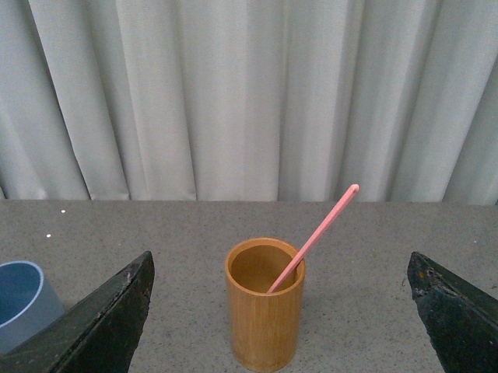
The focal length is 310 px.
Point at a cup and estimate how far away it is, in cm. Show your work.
Location: (263, 318)
Opposite edges: (229, 305), (300, 305)
Size in pixels = 300 − 229 = 71 px
Physical size ≈ 7.0 cm
Distance = focal length × physical size ÷ size in pixels = 310 × 7.0 ÷ 71 = 30.6 cm
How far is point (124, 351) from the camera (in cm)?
8.2
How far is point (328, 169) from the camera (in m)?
0.62
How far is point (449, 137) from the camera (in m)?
0.58
